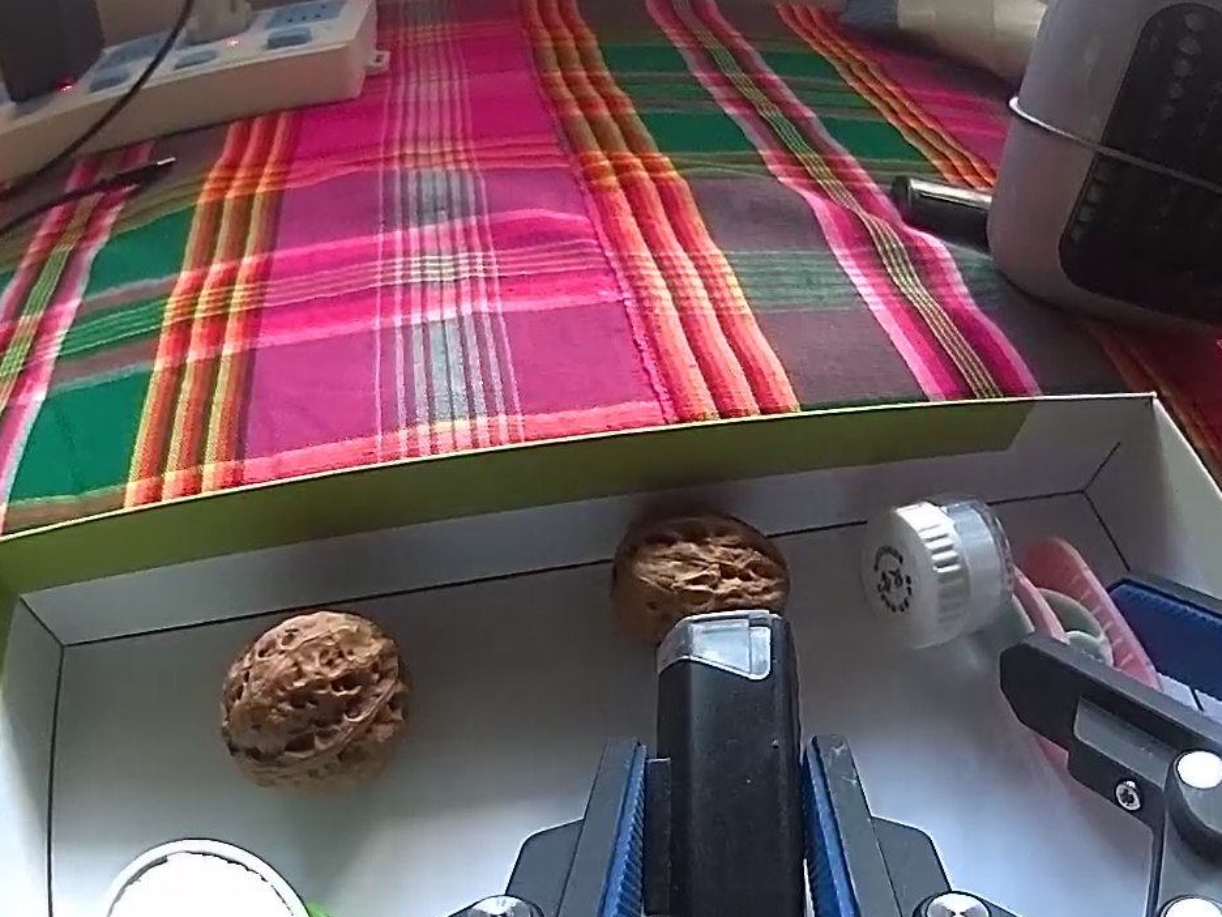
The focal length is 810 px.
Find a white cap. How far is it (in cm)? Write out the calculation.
Pixel: (938, 572)
Edge pixels: (919, 503), (953, 639)
Apparent span = sqrt((953 - 919)^2 + (639 - 503)^2) = 140 px
Real span ≈ 2.5 cm
Distance from the camera = focal length * real span / apparent span = 810 * 2.5 / 140 = 14.5 cm
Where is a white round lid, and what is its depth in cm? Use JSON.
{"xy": [191, 909], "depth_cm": 7.7}
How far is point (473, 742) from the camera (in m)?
0.129
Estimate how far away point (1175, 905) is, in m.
0.079
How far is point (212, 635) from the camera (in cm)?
12.7
